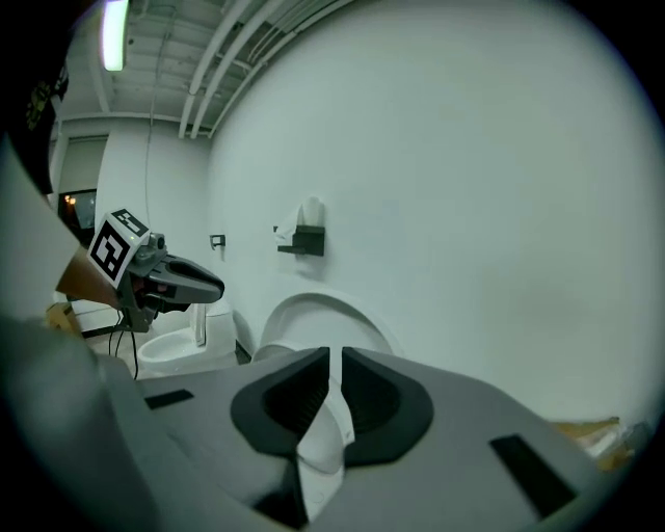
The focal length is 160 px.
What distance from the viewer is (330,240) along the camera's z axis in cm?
50.4

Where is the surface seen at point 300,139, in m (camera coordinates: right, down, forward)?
(-0.134, -0.536, 0.526)

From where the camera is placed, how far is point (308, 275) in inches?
23.37

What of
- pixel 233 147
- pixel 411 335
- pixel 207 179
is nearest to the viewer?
pixel 411 335

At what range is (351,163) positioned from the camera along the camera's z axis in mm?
417

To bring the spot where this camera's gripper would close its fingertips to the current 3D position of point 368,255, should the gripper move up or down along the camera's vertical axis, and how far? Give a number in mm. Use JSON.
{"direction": "up", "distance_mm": 96}

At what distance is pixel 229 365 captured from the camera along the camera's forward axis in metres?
0.988

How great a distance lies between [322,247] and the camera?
1.725ft

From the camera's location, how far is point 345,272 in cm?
48.6

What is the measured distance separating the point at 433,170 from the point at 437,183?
33 mm

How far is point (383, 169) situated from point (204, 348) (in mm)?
1345

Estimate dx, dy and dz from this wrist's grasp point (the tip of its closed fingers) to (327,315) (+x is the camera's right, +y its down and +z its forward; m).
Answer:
(-0.004, 0.035, 0.194)

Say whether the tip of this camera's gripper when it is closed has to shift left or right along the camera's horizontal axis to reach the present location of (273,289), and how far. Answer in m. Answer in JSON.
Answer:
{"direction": "left", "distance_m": 0.297}

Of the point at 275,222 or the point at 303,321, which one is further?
the point at 275,222

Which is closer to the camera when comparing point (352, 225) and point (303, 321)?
point (303, 321)

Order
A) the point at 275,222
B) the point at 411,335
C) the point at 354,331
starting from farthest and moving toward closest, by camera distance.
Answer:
the point at 275,222 → the point at 411,335 → the point at 354,331

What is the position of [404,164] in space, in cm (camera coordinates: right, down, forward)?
(17.8, -26.4, 32.9)

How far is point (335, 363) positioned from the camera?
0.282 metres

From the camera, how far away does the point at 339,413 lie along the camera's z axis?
0.898ft

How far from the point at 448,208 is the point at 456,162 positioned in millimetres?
111

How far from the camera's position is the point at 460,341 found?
0.985 ft

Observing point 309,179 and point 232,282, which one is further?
point 232,282

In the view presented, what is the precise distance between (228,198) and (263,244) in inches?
29.02

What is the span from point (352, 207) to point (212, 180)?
6.522ft

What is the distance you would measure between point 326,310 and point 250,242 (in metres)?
0.780

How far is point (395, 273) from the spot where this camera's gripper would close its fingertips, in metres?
0.332

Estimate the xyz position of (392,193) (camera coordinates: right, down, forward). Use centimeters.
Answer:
(15.0, -19.6, 36.4)
